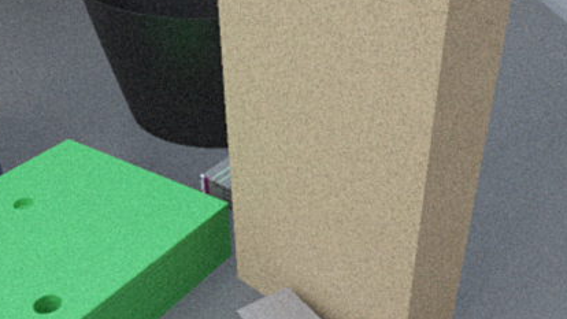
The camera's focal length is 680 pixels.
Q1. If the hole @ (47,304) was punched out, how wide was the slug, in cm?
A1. 1.3

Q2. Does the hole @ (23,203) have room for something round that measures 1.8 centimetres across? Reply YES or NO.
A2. NO

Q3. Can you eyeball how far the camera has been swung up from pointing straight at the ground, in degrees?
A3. 58

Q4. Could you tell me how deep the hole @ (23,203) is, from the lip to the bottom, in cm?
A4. 0.5

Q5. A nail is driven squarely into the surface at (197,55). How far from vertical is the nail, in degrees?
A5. 79

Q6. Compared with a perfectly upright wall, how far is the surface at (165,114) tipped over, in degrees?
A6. 13

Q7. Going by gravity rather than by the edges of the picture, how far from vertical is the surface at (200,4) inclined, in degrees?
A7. 13

